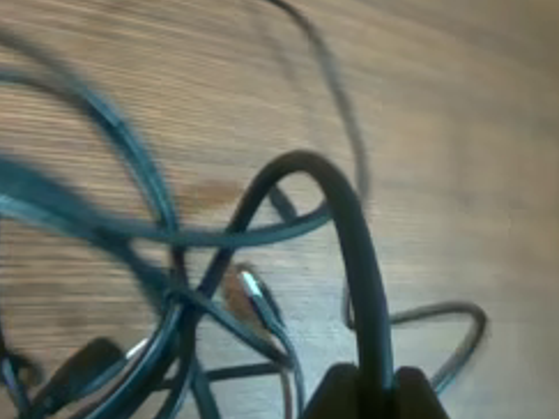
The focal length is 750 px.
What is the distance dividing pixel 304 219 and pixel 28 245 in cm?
12.7

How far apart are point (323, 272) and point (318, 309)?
1.8 centimetres

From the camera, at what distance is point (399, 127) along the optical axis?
0.405 meters

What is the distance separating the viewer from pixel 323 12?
15.04 inches

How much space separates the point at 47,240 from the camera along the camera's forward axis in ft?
0.967

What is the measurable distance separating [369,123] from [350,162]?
26 millimetres

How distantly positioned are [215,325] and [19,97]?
121mm

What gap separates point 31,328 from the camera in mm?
289

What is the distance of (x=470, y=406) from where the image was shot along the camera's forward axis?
0.415m

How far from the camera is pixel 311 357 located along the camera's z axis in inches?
14.11

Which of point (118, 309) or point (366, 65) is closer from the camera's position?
point (118, 309)

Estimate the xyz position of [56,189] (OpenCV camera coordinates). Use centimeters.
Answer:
(-8.3, -0.8, 29.8)

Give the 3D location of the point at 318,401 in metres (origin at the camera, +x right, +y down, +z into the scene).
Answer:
(0.005, 0.020, 0.082)

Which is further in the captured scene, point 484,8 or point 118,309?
point 484,8

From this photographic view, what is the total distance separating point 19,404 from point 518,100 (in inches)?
13.34

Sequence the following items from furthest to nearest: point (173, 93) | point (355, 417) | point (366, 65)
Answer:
point (366, 65) → point (173, 93) → point (355, 417)

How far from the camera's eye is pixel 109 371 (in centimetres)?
30.3

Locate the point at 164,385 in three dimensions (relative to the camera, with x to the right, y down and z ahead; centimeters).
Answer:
(-4.4, 7.0, 31.5)

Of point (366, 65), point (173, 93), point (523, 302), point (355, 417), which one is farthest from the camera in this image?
point (523, 302)

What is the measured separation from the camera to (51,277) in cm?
29.5

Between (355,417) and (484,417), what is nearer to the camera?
(355,417)

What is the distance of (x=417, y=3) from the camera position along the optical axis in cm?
42.4

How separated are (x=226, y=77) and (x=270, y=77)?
2.4 cm
